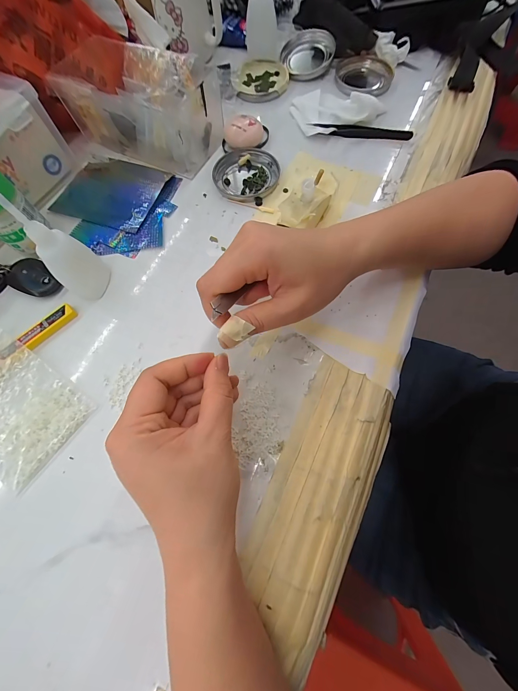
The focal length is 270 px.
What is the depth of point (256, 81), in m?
0.376
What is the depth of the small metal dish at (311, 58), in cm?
38.6
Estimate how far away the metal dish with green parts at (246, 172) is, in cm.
32.3
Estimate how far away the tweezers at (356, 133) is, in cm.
33.8
